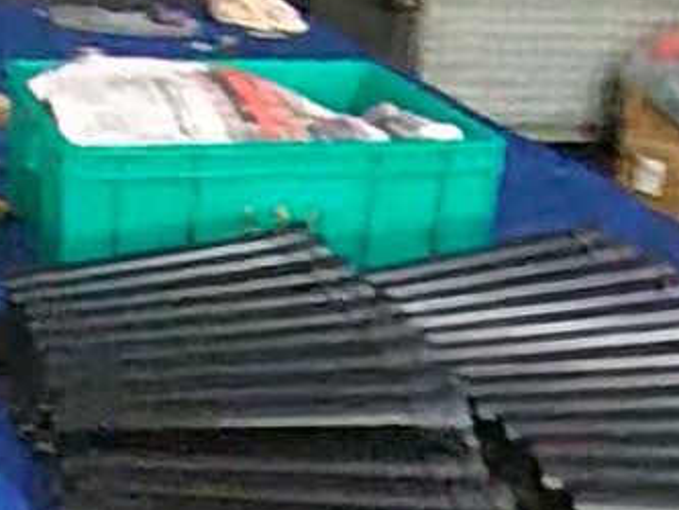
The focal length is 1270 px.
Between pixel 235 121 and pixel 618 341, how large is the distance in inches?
14.88

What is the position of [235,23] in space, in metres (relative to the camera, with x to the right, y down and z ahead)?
(-0.167, -0.374, 2.040)

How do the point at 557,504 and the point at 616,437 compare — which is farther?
the point at 616,437

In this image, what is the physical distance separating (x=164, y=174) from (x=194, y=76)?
197 mm

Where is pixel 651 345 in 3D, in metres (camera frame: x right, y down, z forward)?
(0.213, 0.061, 0.929)

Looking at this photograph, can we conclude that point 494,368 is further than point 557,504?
Yes

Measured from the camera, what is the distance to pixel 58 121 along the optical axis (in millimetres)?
1068

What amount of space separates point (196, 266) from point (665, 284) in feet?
1.143

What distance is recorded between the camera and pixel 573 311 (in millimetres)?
960

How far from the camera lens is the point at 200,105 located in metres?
1.114

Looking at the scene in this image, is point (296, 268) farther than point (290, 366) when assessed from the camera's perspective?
Yes

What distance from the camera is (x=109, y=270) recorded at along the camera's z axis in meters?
0.959

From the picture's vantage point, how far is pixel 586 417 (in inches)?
33.44

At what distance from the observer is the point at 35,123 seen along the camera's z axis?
3.436 ft

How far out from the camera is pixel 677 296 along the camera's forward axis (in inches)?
38.27

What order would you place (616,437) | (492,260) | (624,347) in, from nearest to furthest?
(616,437), (624,347), (492,260)

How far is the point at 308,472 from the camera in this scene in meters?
0.750

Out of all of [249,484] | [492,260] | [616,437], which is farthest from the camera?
[492,260]

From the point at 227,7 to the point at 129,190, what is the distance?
3.520ft

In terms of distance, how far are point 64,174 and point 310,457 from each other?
1.204 feet

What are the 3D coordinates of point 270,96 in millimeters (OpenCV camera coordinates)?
(-64, -146, 1170)

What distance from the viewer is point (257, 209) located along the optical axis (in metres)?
1.050
